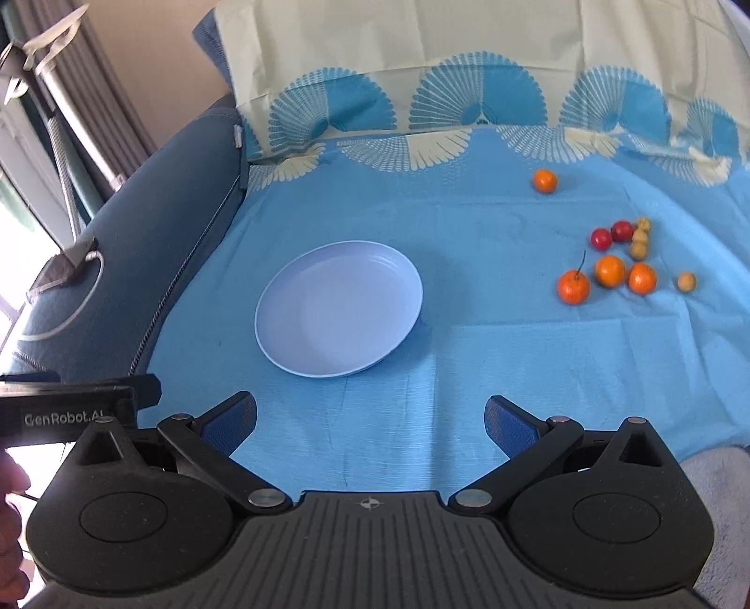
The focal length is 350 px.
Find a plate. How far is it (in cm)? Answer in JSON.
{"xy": [338, 308], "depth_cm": 41.4}
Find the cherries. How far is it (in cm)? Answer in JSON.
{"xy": [601, 239], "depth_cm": 36.1}
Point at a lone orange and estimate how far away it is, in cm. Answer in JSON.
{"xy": [544, 180], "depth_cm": 44.0}
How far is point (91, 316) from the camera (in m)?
0.33
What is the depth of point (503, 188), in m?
0.48
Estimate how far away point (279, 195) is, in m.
0.62
